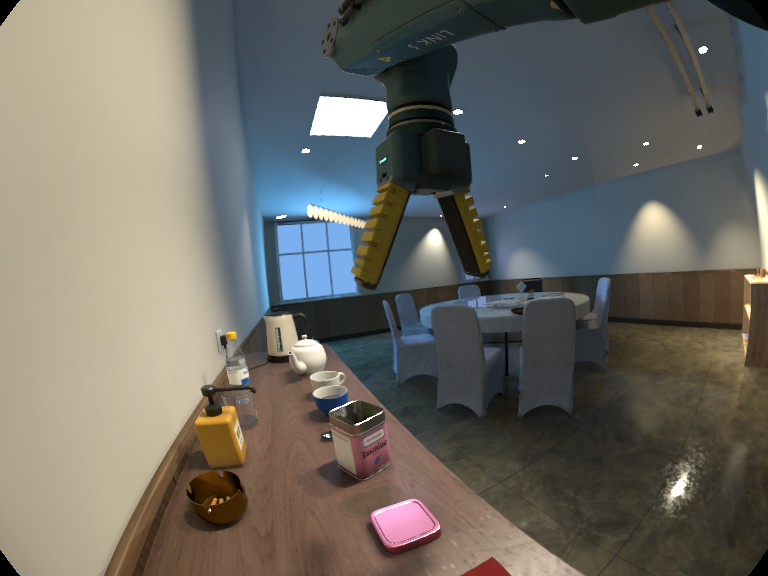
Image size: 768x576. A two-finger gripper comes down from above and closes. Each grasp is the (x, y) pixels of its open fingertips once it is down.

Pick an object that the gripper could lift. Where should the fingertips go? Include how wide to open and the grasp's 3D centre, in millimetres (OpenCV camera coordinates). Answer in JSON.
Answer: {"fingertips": [[375, 547], [444, 528]], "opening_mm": 89, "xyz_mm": [33, 308, 244]}

